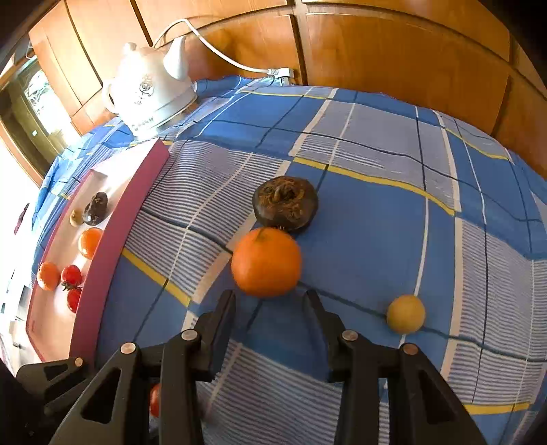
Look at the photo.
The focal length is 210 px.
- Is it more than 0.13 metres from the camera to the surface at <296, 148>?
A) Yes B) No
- A
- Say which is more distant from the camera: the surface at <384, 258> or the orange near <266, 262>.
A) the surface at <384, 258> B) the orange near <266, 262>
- A
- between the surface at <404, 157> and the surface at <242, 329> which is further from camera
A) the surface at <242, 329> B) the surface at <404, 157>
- B
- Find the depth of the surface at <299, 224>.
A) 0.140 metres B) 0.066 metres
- A
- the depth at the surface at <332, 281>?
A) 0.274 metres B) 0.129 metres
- B
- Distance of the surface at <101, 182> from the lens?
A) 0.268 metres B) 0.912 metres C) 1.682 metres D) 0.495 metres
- A
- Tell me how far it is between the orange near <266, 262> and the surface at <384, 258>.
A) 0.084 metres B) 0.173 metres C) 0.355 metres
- A
